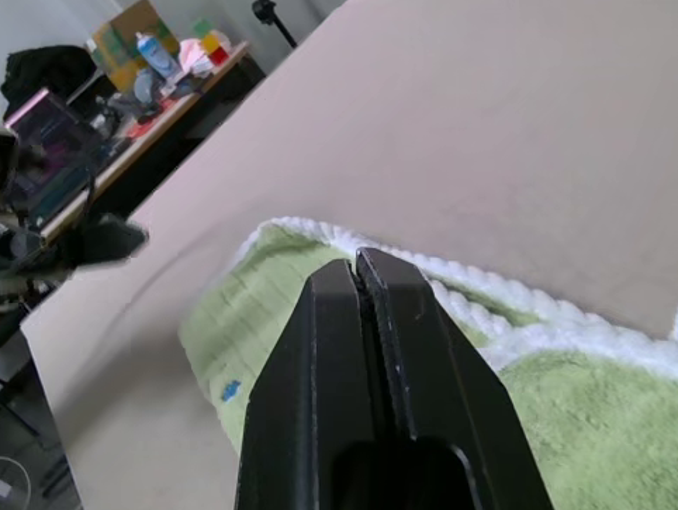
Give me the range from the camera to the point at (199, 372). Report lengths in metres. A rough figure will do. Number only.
0.30
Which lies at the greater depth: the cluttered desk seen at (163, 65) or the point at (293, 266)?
cluttered desk seen at (163, 65)
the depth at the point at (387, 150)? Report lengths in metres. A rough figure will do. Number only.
0.36
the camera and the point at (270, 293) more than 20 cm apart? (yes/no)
yes
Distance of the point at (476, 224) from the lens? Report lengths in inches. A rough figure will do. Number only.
10
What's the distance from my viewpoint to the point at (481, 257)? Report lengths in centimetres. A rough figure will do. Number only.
24
